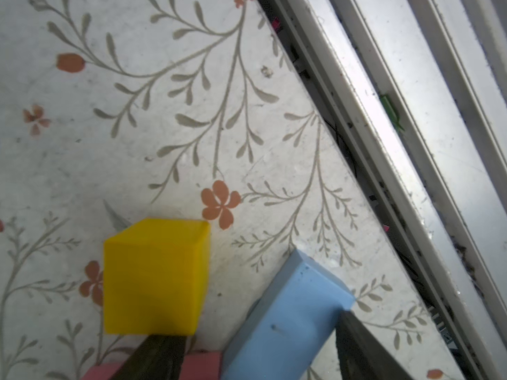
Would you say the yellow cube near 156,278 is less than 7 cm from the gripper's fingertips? yes
